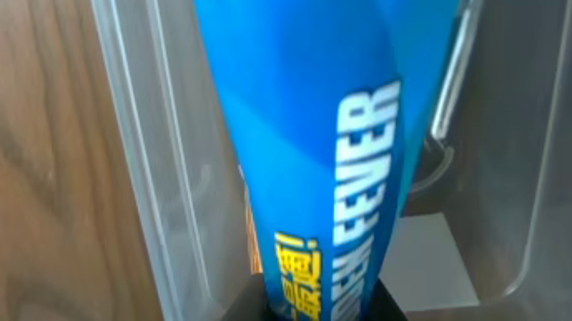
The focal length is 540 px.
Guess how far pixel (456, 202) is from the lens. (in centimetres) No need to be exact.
27 centimetres
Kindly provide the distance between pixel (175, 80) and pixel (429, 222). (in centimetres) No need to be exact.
14 centimetres
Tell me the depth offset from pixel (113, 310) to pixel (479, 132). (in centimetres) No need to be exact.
-5 centimetres
